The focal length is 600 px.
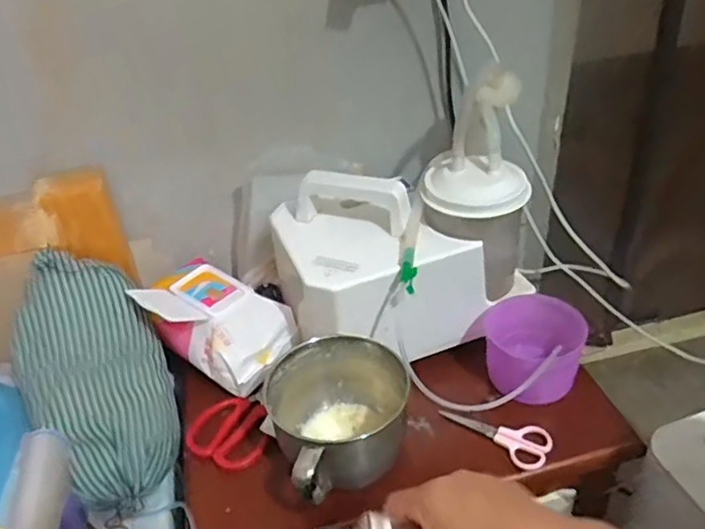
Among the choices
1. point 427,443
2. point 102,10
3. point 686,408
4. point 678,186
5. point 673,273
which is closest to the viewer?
point 427,443

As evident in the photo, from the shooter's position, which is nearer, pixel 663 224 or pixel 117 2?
pixel 117 2

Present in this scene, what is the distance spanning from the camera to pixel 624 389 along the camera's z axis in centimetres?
120.3

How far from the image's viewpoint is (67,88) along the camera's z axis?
0.765 m

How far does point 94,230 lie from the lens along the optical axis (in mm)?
725

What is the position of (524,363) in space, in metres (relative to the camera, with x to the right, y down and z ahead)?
(0.180, 0.104, 0.633)

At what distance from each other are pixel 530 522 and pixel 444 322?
1.182 feet

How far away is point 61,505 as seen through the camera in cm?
44.8

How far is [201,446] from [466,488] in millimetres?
368

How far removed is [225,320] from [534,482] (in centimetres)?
37.0

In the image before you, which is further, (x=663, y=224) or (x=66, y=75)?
(x=663, y=224)

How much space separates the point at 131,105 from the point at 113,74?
0.143ft

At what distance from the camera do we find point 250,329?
0.691 metres

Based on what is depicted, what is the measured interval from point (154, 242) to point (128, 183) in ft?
0.278

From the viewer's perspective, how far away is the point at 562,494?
64.5cm

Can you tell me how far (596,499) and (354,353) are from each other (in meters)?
0.315

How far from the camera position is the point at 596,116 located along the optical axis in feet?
3.309

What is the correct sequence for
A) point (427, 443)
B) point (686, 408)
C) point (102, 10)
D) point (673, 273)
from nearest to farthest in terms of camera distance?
point (427, 443), point (102, 10), point (686, 408), point (673, 273)

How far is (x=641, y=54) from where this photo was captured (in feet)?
2.994

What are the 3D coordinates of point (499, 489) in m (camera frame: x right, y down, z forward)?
(0.091, 0.139, 0.375)

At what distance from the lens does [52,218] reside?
71.4 cm

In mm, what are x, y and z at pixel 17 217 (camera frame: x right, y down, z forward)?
(-393, -55, 708)

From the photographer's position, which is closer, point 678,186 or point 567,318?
point 567,318
